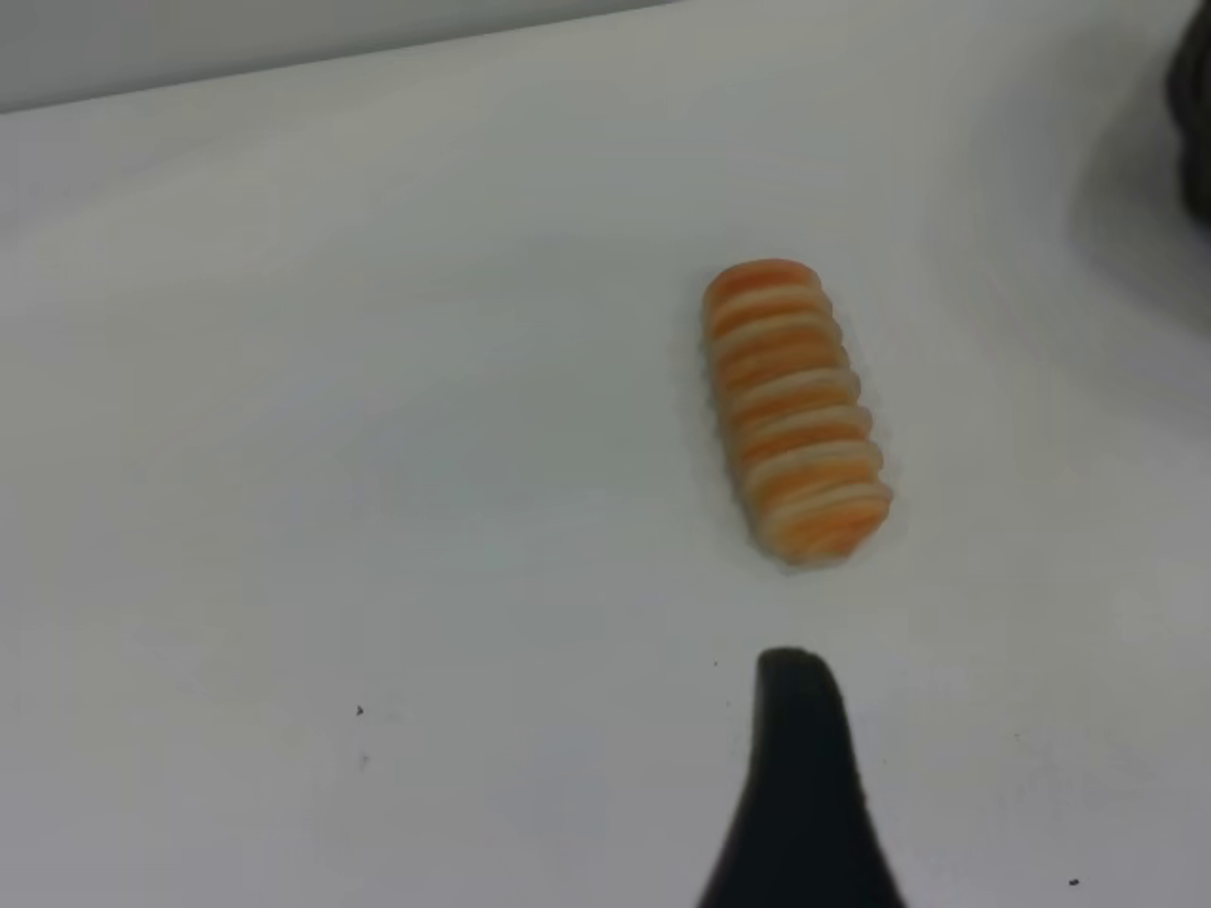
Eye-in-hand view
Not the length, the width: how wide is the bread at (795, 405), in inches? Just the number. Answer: 2.5
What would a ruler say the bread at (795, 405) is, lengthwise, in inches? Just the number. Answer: 5.7
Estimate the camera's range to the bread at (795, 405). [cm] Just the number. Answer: 50.8
